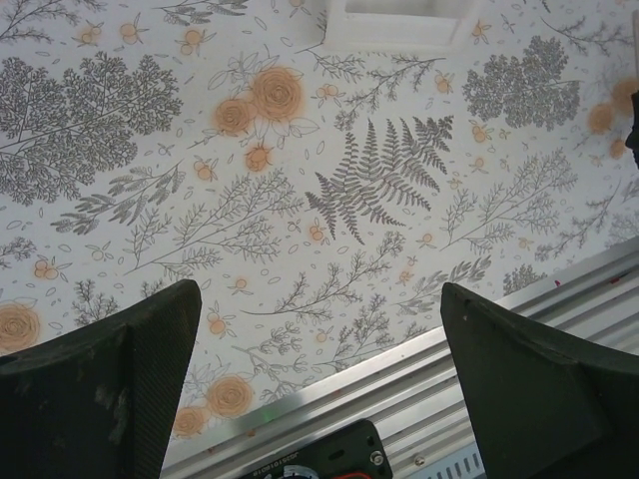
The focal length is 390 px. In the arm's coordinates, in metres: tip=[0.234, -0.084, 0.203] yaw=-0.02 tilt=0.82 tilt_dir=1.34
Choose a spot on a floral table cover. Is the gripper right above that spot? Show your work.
Floral table cover: pixel (190, 139)
Where the gripper would land: (273, 245)
Offset right in the image ≈ -0.067 m
Offset up in the image ≈ 0.089 m
Image right, in the arm's axes = (cos(yaw), sin(yaw)) = (cos(-0.02), sin(-0.02)) = (1.000, -0.020)
Image up, in the arm's axes = (-sin(yaw), cos(yaw)) = (0.020, 1.000)
Move = offset right * image right + offset up * image up = -0.067 * (1.000, -0.020) + 0.089 * (0.020, 1.000) = (-0.065, 0.090) m
Goal = tip + move = (0.234, -0.084) + (-0.065, 0.090) = (0.169, 0.006) m
Length of the move = sqrt((-0.065)^2 + 0.090^2) = 0.111 m
Lined up (within 0.02 m)? 0.111 >= 0.02, so no
